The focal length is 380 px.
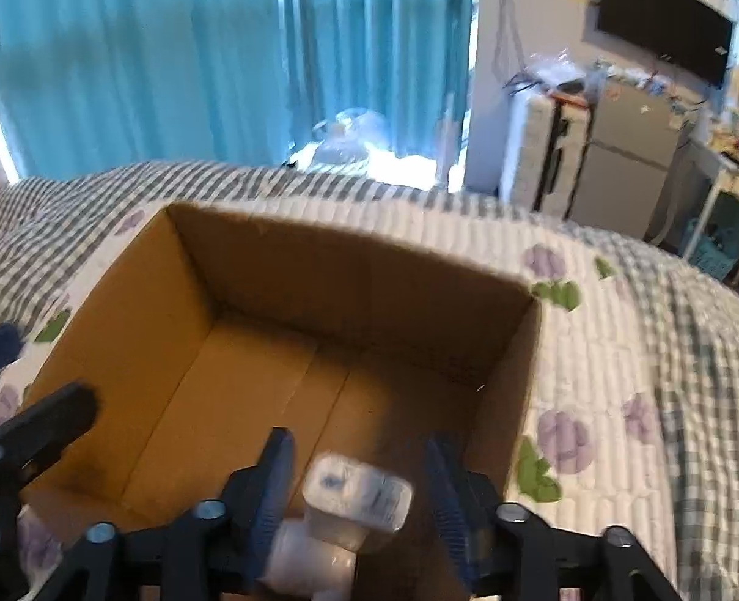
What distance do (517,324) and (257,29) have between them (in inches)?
72.06

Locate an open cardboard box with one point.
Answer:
(519, 372)

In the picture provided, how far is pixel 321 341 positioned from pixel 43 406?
0.198 metres

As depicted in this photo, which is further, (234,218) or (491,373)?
(491,373)

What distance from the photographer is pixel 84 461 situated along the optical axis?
0.164 m

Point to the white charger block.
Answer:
[357,496]

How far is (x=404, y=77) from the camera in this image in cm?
170.6

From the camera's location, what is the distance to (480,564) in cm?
5.9

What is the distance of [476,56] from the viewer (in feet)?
4.868

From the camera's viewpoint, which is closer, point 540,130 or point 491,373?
point 491,373

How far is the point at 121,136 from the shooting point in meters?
0.943

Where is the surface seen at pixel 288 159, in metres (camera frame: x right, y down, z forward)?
(-0.441, -0.792, 1.972)

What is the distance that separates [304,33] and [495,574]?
2.164 meters

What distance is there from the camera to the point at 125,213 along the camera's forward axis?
14.62 inches

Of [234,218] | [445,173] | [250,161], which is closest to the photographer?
[234,218]

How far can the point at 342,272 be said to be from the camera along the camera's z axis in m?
0.201

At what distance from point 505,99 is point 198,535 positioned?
1.960m

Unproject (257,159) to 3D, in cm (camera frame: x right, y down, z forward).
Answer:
(-53.6, -69.3, 168.9)

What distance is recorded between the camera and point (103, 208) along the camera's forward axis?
38.4cm
